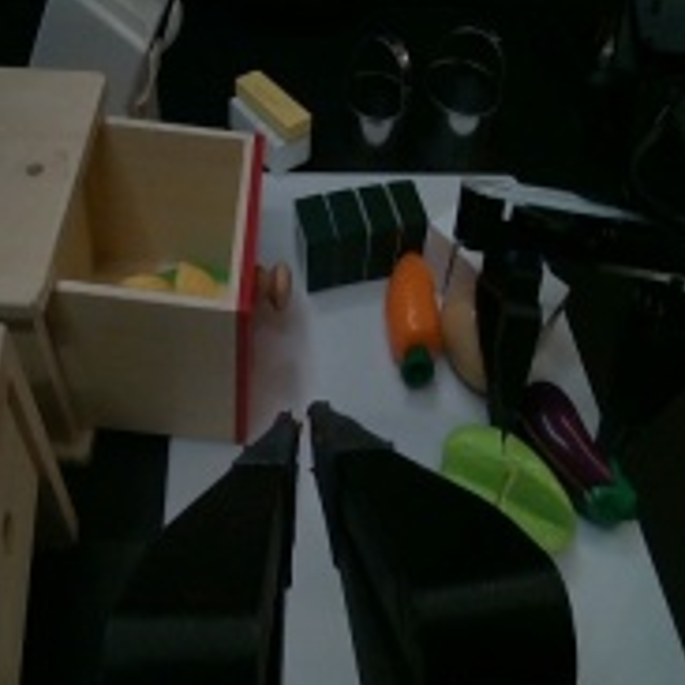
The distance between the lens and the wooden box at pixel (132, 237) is 38.8 cm.
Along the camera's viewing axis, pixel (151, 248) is 39.3 cm out.
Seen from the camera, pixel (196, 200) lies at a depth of 37.8 cm.
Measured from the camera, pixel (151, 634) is 6.9 cm away.
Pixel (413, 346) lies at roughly 37.4 cm from the camera.
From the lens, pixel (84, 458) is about 32.7 cm away.
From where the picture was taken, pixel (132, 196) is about 37.4 cm away.
